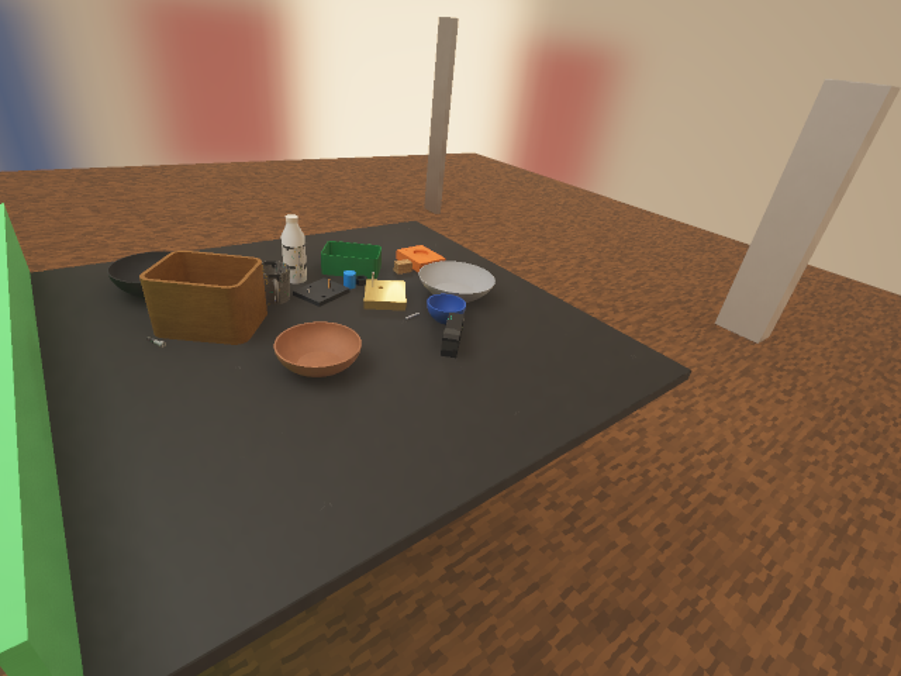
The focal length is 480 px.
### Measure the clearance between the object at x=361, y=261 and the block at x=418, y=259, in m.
0.072 meters.

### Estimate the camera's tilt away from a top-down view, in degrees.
59 degrees.

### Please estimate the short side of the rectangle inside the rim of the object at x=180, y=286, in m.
0.146 meters.

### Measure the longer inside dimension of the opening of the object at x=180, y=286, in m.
0.183 meters.

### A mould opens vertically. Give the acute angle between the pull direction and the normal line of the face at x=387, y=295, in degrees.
2 degrees.

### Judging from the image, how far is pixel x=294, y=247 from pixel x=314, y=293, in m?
0.133 meters.

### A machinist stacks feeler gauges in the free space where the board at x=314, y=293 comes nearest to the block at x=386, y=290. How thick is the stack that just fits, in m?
0.041 meters.

